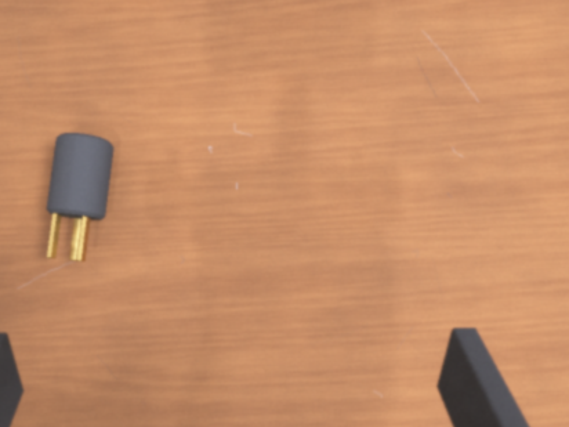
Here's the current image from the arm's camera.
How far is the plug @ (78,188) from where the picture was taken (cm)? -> 22.6
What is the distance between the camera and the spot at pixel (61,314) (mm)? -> 243
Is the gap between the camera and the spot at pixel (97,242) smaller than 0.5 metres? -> yes
